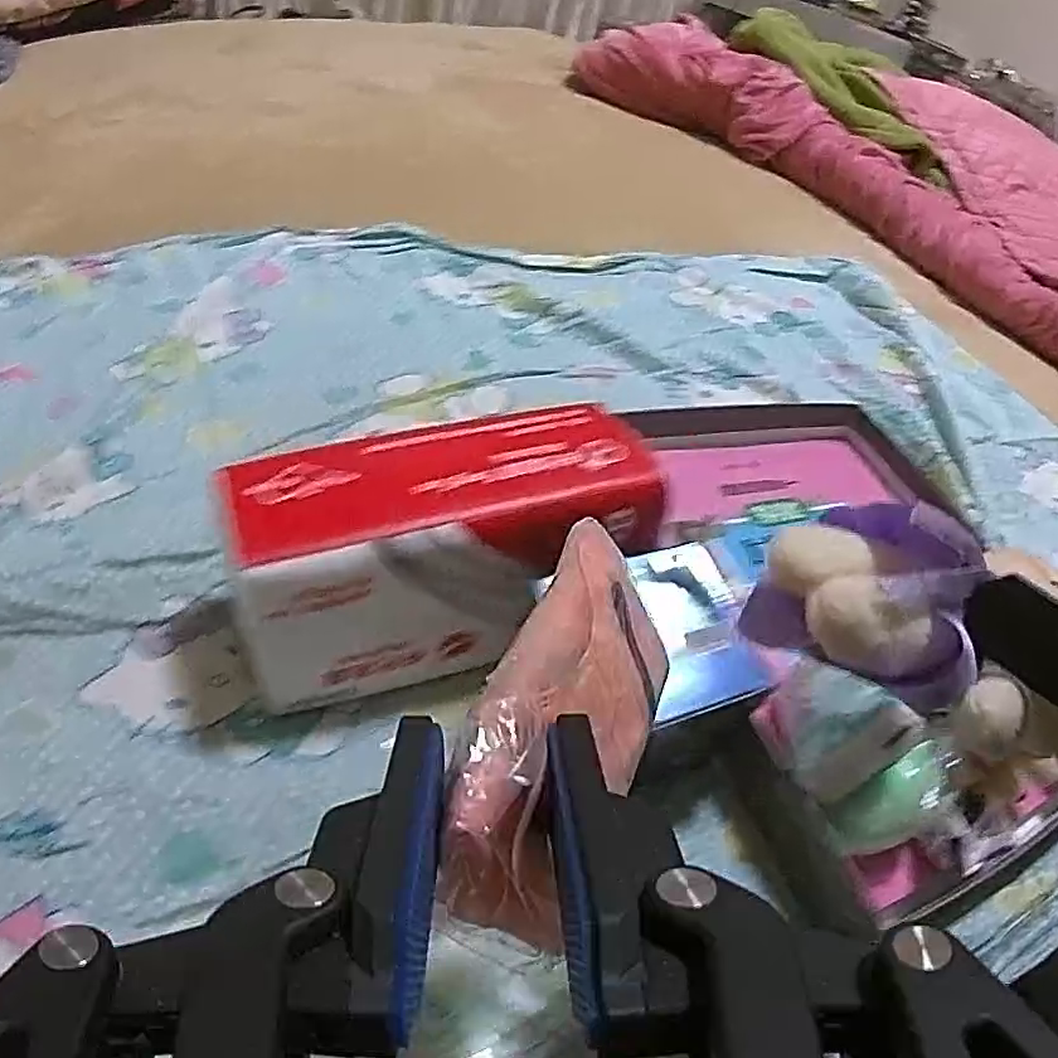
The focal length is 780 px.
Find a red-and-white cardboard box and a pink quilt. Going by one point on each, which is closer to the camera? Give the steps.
Red-and-white cardboard box: at (391, 554), depth ~ 27.5 cm
Pink quilt: at (1027, 237), depth ~ 78.8 cm
Comparison: 27.5 < 78.8
Closer to the camera: red-and-white cardboard box
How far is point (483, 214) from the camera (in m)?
0.687
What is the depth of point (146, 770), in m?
0.273
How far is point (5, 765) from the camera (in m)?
0.255
